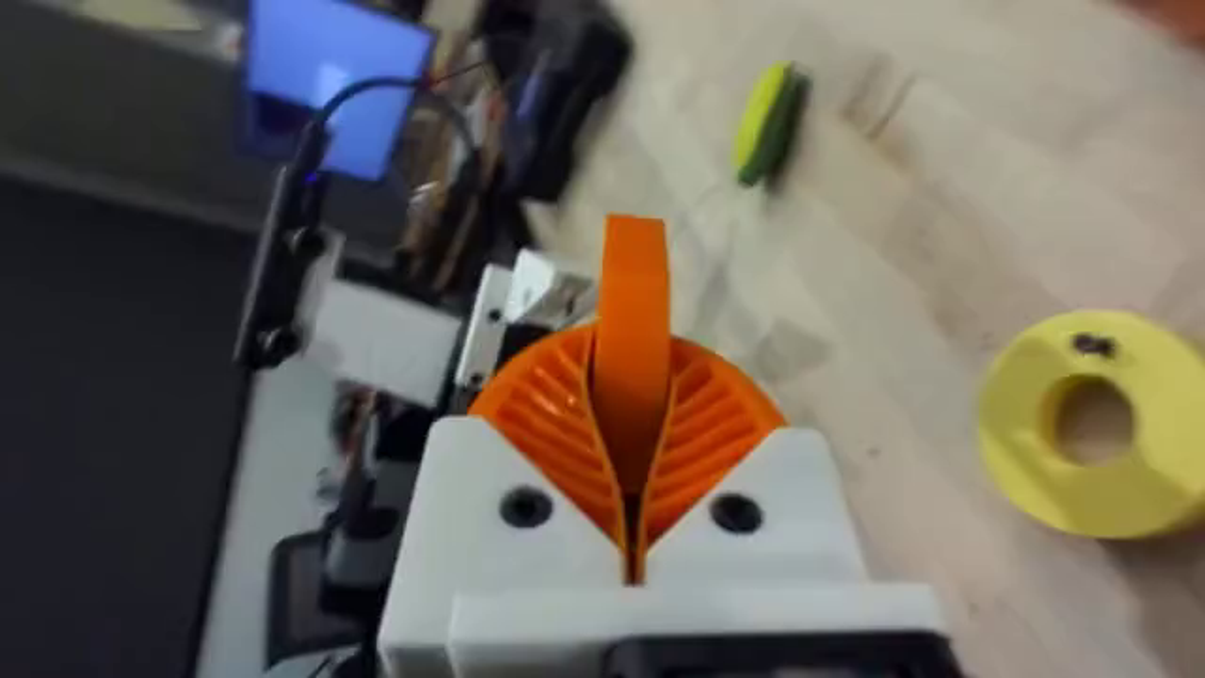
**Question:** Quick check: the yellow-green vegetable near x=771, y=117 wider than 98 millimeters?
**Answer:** No.

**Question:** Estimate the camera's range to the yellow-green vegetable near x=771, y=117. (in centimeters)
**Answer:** Looking through the camera, the yellow-green vegetable near x=771, y=117 is about 48.5 centimeters away.

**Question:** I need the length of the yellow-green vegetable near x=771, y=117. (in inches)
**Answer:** Measured along its longest side, the yellow-green vegetable near x=771, y=117 is about 3.5 inches.

